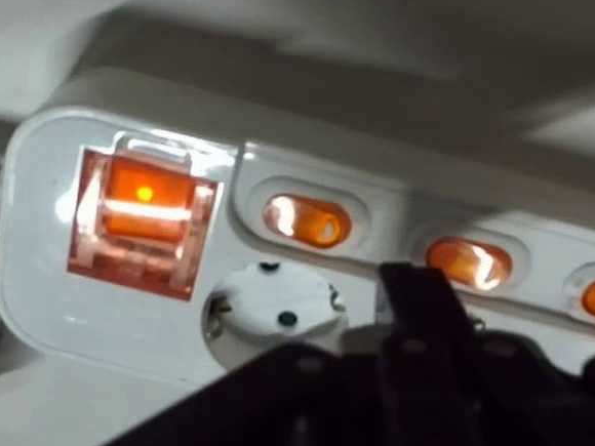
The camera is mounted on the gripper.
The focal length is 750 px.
Say the depth of the point at (585, 245). Round it.
19 centimeters

Please report the distance between the lens and the point at (270, 311). Round it.
20 centimeters

From the point at (29, 273), how far is the point at (127, 75)? Round it.
6 centimeters

Give the depth of the point at (342, 118) relative to the camera. Round it.
21 centimeters

quick q: the point at (127, 75) under 40 centimeters from the cam?
yes

